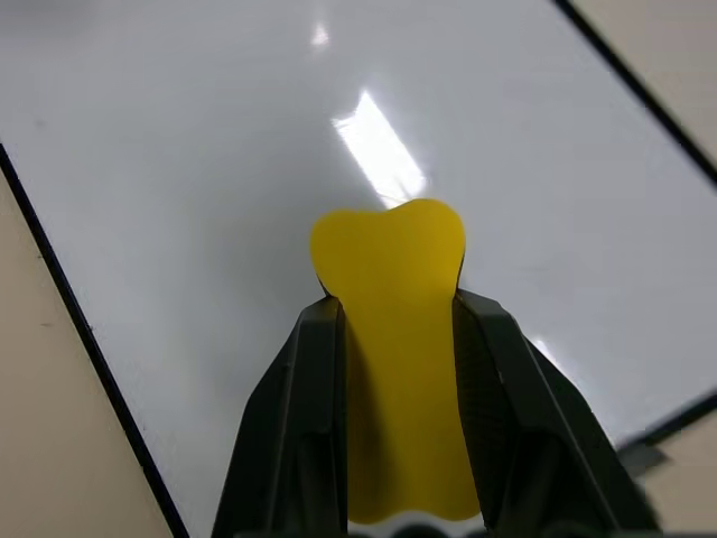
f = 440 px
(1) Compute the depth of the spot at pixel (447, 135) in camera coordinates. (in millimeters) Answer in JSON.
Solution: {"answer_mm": 154}
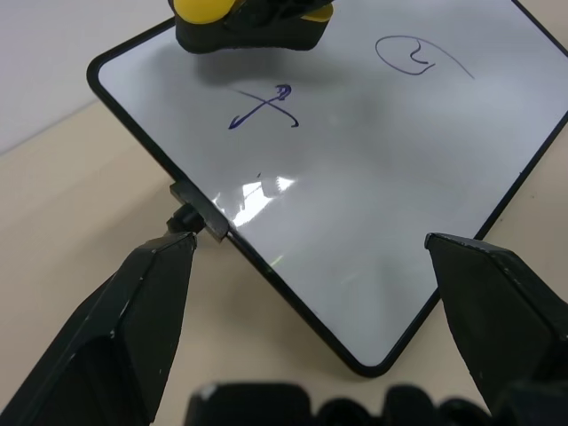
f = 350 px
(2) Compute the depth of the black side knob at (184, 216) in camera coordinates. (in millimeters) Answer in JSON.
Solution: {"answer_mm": 148}
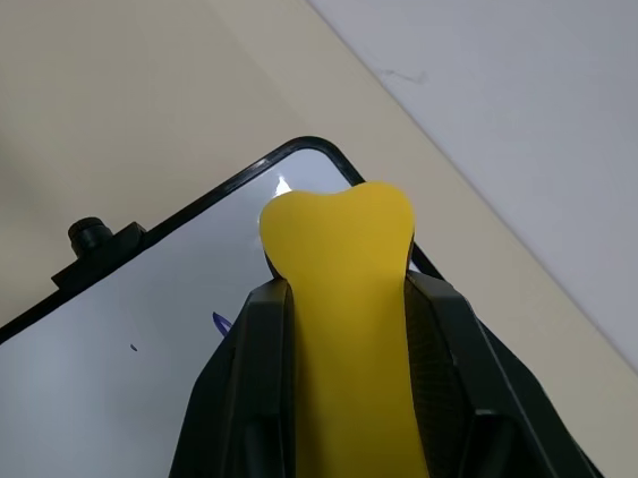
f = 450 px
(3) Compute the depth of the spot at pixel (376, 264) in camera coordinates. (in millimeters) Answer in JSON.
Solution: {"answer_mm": 95}
